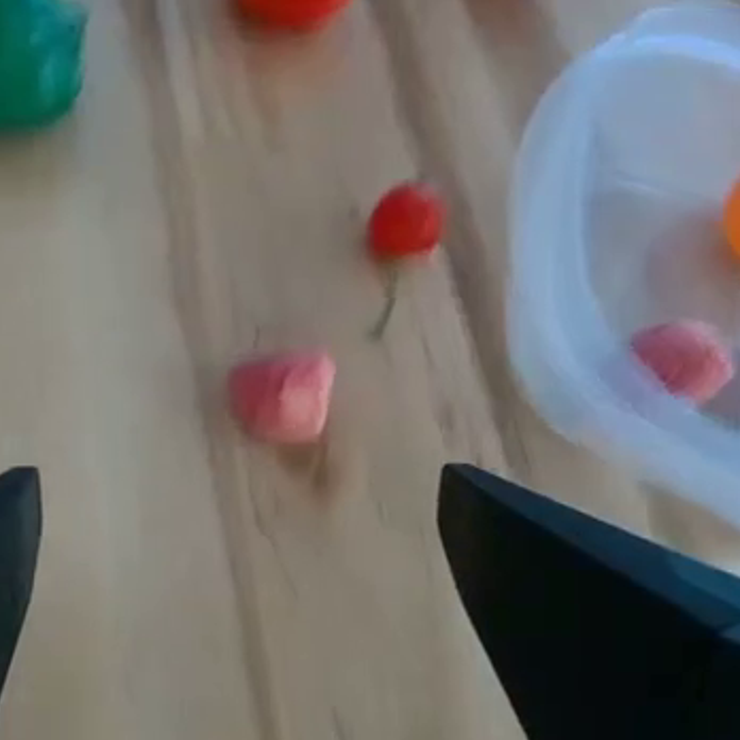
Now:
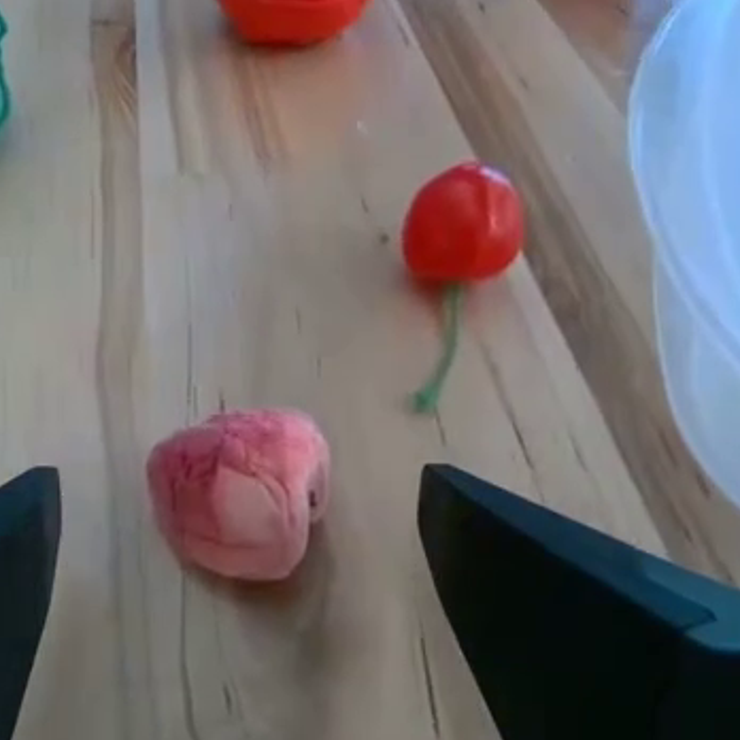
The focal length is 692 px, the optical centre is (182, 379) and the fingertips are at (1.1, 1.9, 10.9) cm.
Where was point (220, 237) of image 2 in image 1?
[243, 203]
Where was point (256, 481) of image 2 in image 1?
[303, 393]
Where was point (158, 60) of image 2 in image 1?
[182, 37]
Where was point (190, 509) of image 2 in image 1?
[261, 405]
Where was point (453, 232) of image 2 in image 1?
[401, 233]
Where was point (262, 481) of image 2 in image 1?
[307, 393]
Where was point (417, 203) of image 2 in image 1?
[380, 206]
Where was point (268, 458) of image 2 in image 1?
[310, 380]
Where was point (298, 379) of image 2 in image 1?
[304, 314]
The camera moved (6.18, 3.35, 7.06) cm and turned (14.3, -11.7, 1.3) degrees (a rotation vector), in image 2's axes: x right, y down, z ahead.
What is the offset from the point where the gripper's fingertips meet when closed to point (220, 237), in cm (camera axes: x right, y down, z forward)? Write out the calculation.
Match in image 1: (243, 203)
Lens distortion: small
With the camera's turn undone = (243, 203) rotated by (-14.3, 11.7, -1.3) degrees = (384, 374)
Shift in x = 384 - 220 = 164 px
Pixels from centre = 384 - 182 = 202 px
Depth = (focal length * move right - pixels from centre * move ahead) / shift = (692 * 6.18 - 202 * 7.06) / 164 = (4276.56 - 1426.12) / 164 = 2850.44 / 164 = 17.4 cm
Right of the camera = (x - centre x) * depth / focal length = (220 - 182) * 17.4 / 692 = 1.0 cm
Down from the camera = (y - centre y) * depth / focal length = (237 - 379) * 17.4 / 692 = -3.6 cm
Offset = (right, down, depth) - fingertips = (1.0, -3.6, 17.4) - (1.1, 1.9, 10.9) = (-0.1, -5.5, 6.5) cm
Between the fingers? no
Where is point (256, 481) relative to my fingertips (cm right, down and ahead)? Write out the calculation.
Match in image 1: (303, 393)
Lens distortion: small
With the camera's turn undone = (303, 393) rotated by (-14.3, 11.7, -1.3) degrees = (467, 573)
Shift in x = 467 - 256 = 211 px
Pixels from centre = 467 - 182 = 285 px
Depth = (focal length * move right - pixels from centre * move ahead) / shift = (692 * 6.18 - 285 * 7.06) / 211 = (4276.56 - 2012.1) / 211 = 2264.46 / 211 = 10.7 cm
Right of the camera = (x - centre x) * depth / focal length = (256 - 182) * 10.7 / 692 = 1.1 cm
Down from the camera = (y - centre y) * depth / focal length = (481 - 379) * 10.7 / 692 = 1.6 cm
Offset = (right, down, depth) - fingertips = (1.1, 1.6, 10.7) - (1.1, 1.9, 10.9) = (0.0, -0.3, -0.2) cm
Between the fingers? yes
